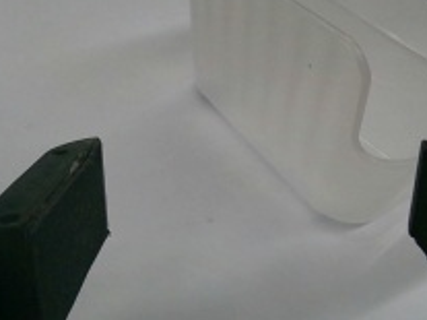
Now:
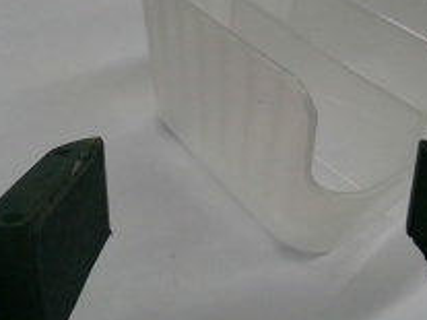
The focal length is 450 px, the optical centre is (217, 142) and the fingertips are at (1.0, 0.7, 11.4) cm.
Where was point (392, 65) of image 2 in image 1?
out of view
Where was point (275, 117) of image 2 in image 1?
[324, 81]
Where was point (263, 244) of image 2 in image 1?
[298, 215]
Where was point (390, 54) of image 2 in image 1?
out of view
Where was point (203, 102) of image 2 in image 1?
[246, 69]
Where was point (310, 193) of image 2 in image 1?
[355, 160]
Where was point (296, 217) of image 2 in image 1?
[337, 187]
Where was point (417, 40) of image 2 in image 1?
out of view
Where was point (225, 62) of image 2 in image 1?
[274, 26]
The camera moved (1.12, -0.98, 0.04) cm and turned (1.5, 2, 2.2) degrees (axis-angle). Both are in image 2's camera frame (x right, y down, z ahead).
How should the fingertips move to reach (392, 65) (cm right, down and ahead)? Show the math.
Match in image 1: out of view, so can't triangulate
Depth ≈ 24.2 cm
Right of the camera = (x - centre x) · depth / focal length = (392 - 217) · 24.2 / 450 = 9.4 cm
Down from the camera = (y - centre y) · depth / focal length = (65 - 142) · 24.2 / 450 = -4.1 cm
Offset = (right, down, depth) - fingertips = (9.4, -4.1, 24.2) - (1.0, 0.7, 11.4) = (8.4, -4.8, 12.8) cm
Would closing now pinch that exact spot? no
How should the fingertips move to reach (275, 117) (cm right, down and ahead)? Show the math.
Match in image 1: (324, 81)
Lens distortion: small
With the camera's turn undone = (324, 81) rotated by (-1.5, -2, -2.2) degrees = (305, 90)
Disparity in x = 305 - 275 = 30 px
Pixels from centre = 305 - 217 = 88 px
Depth = (focal length · move right - pixels from centre · move ahead) / disparity = (450 · 1.12 - 88 · 0.04) / 30 = (504 - 3.52) / 30 = 500.48 / 30 = 16.7 cm
Right of the camera = (x - centre x) · depth / focal length = (275 - 217) · 16.7 / 450 = 2.2 cm
Down from the camera = (y - centre y) · depth / focal length = (117 - 142) · 16.7 / 450 = -0.9 cm
Offset = (right, down, depth) - fingertips = (2.2, -0.9, 16.7) - (1.0, 0.7, 11.4) = (1.2, -1.6, 5.3) cm
Would closing now pinch that exact spot? no
